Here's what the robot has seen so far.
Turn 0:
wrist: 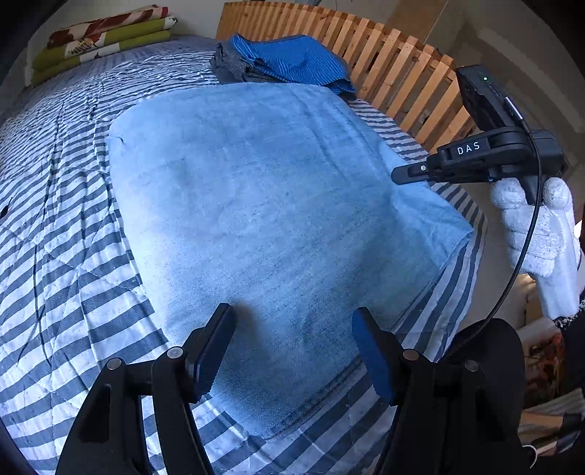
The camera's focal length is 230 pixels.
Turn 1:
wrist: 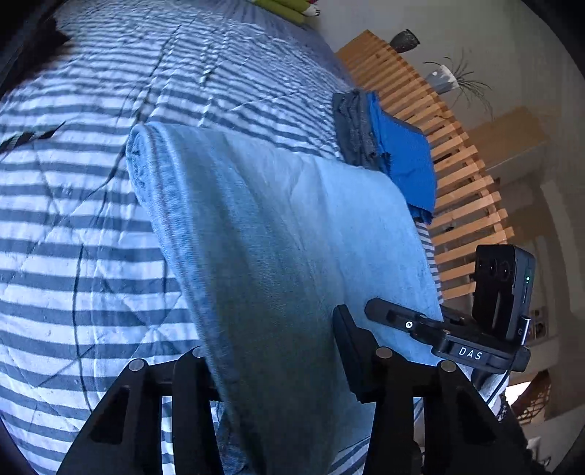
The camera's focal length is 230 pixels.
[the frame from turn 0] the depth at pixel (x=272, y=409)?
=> 4.0 in
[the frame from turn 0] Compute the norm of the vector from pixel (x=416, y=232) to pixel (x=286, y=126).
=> 6.7 in
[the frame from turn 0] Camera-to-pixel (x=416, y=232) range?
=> 8.0 in
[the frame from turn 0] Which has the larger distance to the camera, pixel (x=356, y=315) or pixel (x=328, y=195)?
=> pixel (x=328, y=195)
